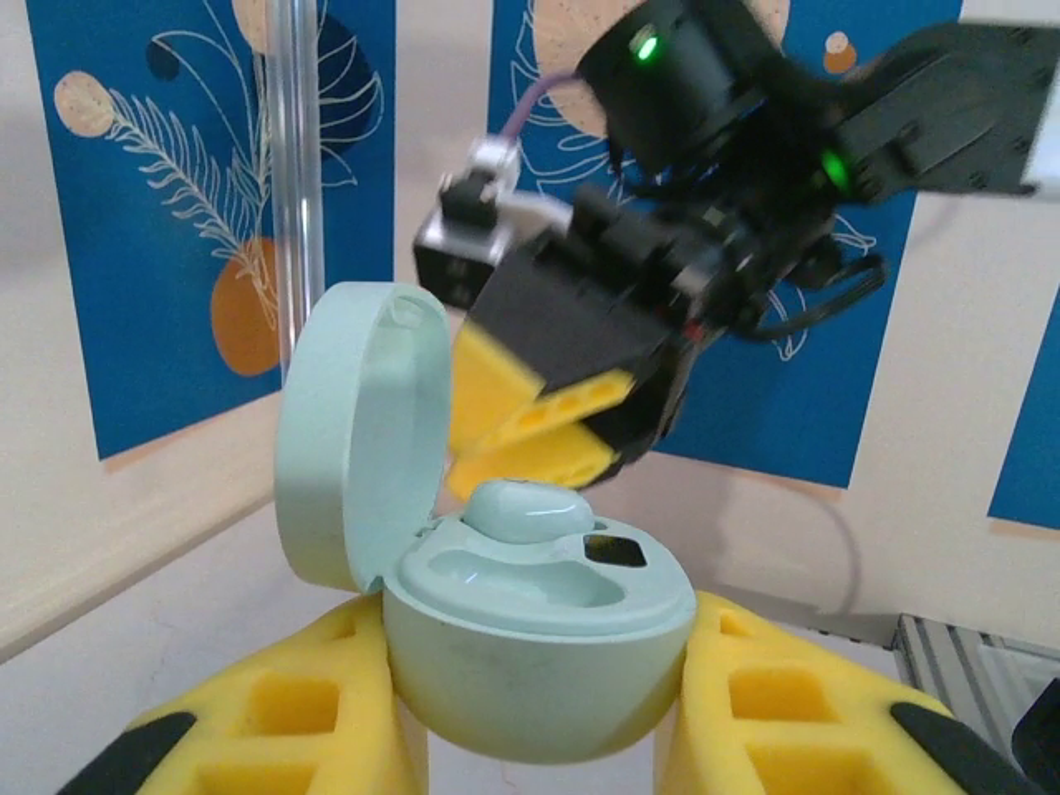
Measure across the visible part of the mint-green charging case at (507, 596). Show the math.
Actual span ≈ 5.6 cm
Edge pixels: (292, 364), (638, 737)
Apparent span = √((638 − 292)² + (737 − 364)²) = 509 px
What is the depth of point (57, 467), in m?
0.563
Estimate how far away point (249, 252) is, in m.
0.737
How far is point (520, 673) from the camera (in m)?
0.066
